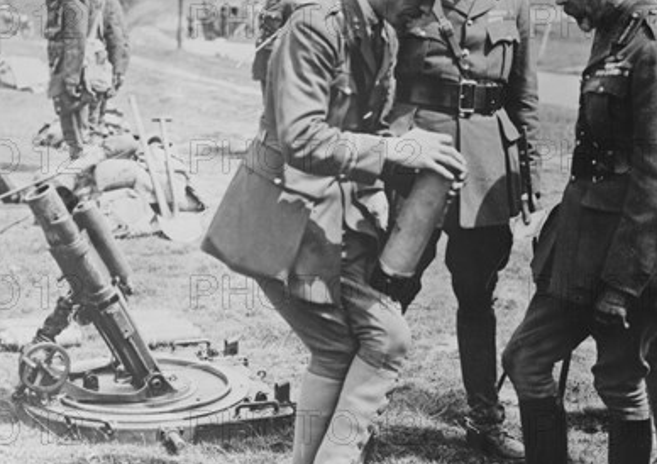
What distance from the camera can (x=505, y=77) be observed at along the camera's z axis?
4893 millimetres

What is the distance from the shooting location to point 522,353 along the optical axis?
4084 mm

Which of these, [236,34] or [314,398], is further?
[236,34]

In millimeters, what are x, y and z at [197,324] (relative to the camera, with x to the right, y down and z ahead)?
(-860, 605, 6986)

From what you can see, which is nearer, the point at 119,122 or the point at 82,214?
the point at 82,214

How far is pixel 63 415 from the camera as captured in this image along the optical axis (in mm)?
5009

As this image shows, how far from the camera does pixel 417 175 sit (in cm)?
397

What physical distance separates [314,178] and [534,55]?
1582 mm

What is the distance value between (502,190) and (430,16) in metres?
0.85

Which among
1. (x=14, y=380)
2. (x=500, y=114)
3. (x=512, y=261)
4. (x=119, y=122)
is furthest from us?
(x=119, y=122)

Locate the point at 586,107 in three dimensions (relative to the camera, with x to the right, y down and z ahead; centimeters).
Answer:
(96, -46, 391)

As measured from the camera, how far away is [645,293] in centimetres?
387

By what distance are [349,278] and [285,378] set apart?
2189 mm

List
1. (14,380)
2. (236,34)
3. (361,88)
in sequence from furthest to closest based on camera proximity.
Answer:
(236,34) → (14,380) → (361,88)

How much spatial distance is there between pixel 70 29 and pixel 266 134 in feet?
22.9

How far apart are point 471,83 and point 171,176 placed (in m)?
5.50

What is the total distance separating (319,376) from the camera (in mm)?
4120

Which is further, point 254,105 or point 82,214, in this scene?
point 254,105

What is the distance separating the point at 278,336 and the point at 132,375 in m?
1.61

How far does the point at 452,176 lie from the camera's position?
3.92 metres

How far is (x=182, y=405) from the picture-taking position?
520cm

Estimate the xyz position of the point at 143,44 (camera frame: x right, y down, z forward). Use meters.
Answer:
(-4.18, -4.23, 24.02)

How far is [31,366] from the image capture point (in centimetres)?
514
